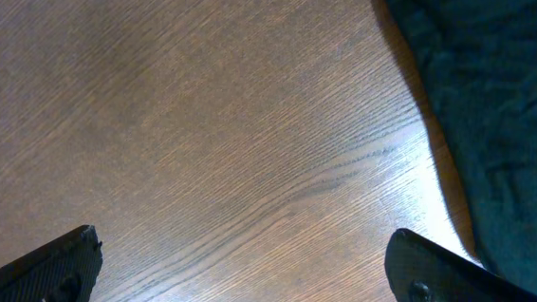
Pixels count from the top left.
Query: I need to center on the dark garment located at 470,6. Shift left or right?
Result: right
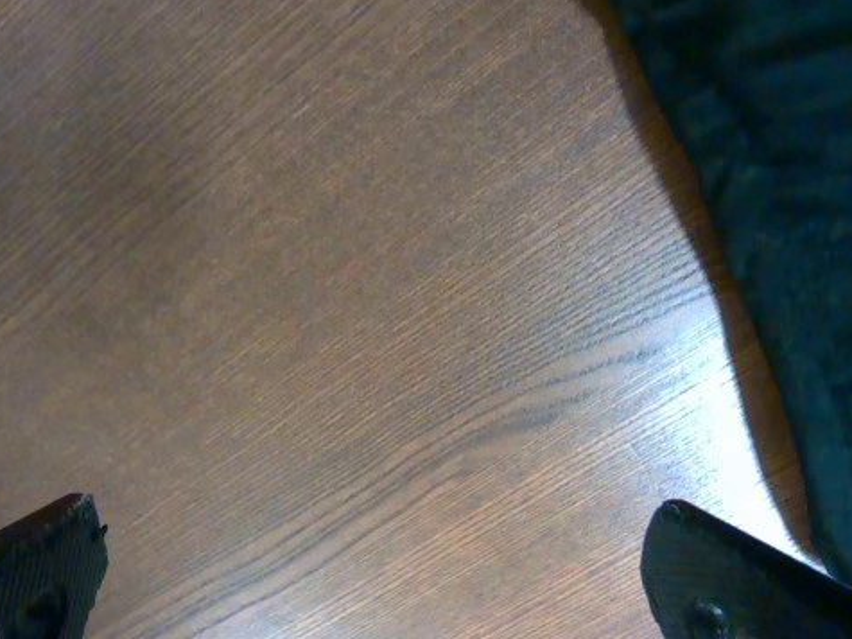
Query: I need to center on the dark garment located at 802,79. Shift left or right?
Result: right
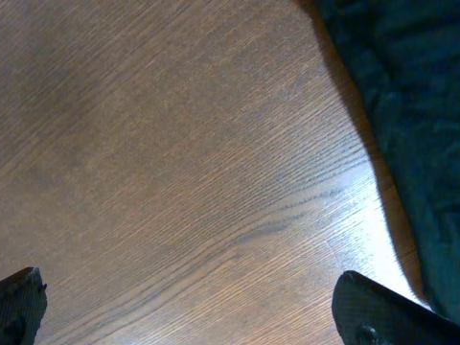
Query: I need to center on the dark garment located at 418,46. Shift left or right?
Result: right
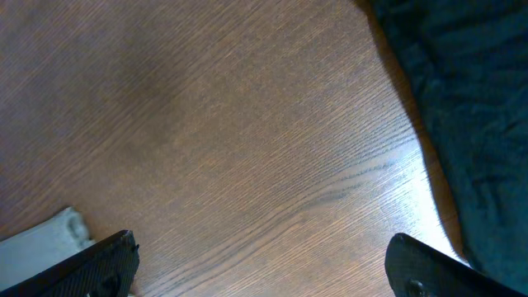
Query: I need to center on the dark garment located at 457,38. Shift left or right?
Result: right
